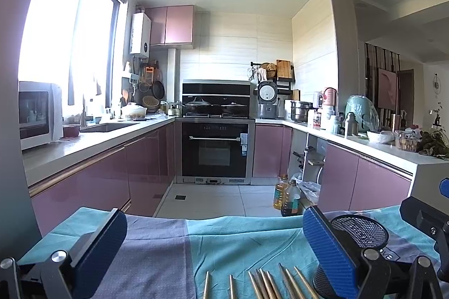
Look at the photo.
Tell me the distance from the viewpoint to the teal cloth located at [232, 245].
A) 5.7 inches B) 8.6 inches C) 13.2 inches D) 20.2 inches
C
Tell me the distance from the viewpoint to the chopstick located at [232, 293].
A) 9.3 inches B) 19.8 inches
A
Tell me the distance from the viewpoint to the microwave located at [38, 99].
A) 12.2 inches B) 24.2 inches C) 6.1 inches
B
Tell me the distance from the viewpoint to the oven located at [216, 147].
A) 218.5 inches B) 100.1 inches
B
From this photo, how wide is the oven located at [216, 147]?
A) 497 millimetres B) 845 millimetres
B
